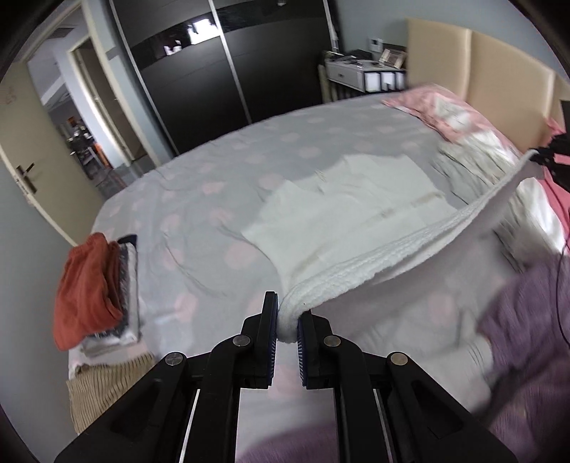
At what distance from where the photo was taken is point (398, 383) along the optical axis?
0.174 ft

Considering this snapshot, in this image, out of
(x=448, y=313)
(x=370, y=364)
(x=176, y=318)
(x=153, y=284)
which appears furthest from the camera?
(x=153, y=284)

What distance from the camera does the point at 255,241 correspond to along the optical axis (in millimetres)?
497

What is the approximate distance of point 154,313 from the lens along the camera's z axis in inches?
17.12

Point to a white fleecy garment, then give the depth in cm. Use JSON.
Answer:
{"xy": [356, 228], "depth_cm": 46.2}

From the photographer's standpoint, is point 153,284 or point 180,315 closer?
point 180,315

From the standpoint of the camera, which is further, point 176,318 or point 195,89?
point 195,89

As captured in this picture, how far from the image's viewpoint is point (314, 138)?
740 millimetres

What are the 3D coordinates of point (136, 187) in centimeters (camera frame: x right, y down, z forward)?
(-71.8, -26.4, 86.3)

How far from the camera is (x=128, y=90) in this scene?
104.5cm

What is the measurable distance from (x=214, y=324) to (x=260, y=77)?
1.842m

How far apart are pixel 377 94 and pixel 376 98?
0.162 ft

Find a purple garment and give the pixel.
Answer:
(527, 321)

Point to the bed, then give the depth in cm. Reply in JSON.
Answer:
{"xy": [214, 185], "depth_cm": 68.0}

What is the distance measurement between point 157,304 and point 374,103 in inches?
48.34

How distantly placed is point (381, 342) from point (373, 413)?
32.8 cm

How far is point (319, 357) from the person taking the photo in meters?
0.074

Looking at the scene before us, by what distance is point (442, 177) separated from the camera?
0.512m

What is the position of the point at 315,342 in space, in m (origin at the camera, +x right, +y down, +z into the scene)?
(0.012, 0.040, 0.081)

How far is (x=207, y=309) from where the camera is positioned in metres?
0.420
